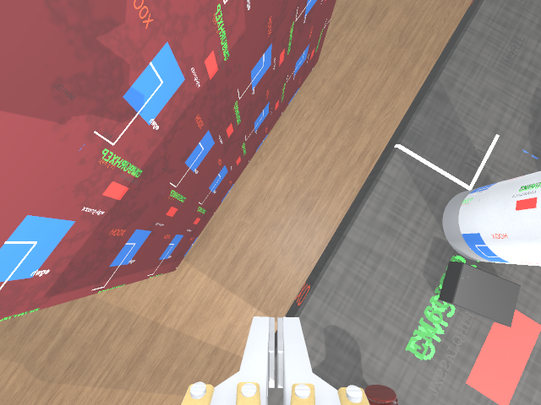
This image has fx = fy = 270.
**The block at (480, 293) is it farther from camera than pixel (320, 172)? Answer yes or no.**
no

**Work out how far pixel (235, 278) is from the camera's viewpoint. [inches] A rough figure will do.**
Looks like 33 inches.

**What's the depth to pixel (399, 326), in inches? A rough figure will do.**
That's 7 inches.

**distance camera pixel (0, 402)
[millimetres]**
768 millimetres from the camera.

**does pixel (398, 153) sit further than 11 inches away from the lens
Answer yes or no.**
no

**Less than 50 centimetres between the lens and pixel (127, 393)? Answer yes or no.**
no

